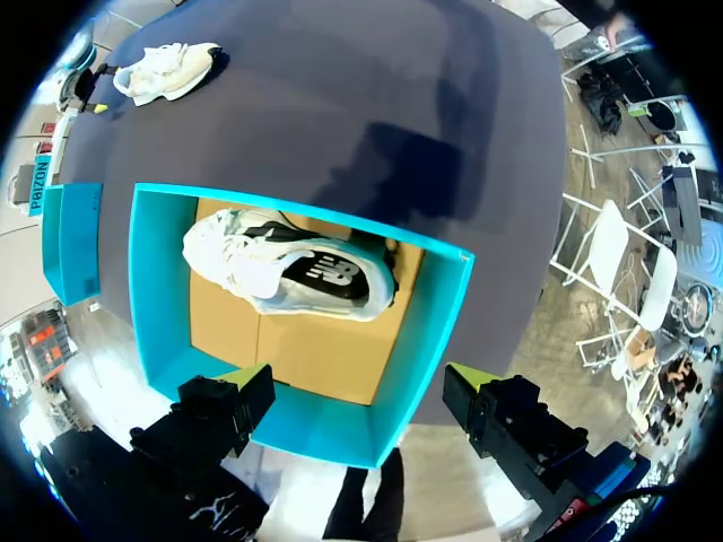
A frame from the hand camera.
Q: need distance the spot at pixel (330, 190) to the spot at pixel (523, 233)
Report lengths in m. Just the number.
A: 0.305
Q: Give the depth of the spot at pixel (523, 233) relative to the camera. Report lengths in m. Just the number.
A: 0.312
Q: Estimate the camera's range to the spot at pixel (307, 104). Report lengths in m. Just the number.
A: 0.277
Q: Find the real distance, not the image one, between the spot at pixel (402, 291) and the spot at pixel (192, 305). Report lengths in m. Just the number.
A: 0.355
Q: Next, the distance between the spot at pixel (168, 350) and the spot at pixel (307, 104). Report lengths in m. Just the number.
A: 0.450
